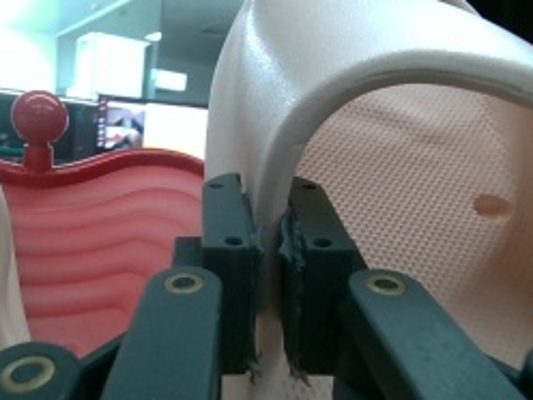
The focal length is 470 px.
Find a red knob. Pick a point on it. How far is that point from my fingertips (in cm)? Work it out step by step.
Where the fingertips would meet: at (248, 205), depth ≈ 10.8 cm
Red knob: at (39, 117), depth ≈ 27.2 cm
Forward = object depth − fingertip depth = 27.2 − 10.8 = 16.4 cm
Right of the fingertips ≈ -11.5 cm
Down from the fingertips ≈ -5.9 cm
Straight-line distance = √(forward² + right² + down²) = √(16.4² + (-11.5)² + (-5.9)²) = 20.9 cm
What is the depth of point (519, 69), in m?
0.092
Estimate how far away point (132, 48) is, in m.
3.871
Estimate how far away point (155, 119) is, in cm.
180.9
